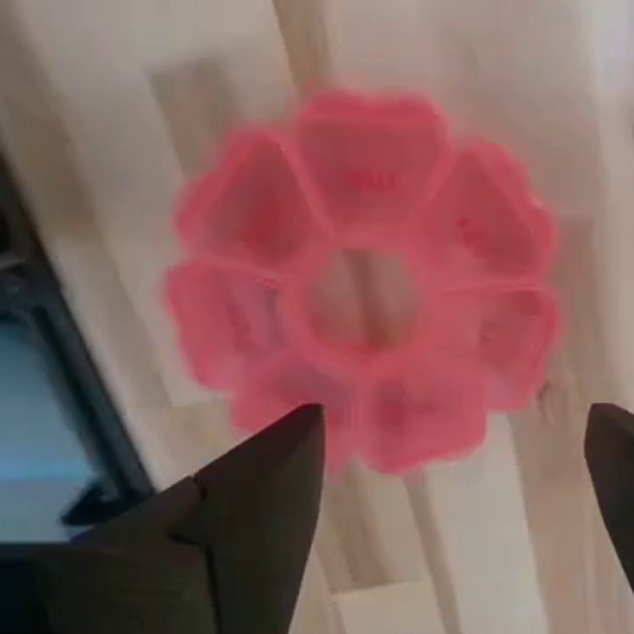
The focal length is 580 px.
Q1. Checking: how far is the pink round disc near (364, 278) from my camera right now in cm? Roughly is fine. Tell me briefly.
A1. Approximately 20 centimeters.

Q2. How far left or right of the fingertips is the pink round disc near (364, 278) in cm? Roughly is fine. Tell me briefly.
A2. From here, 2 centimeters to the left.

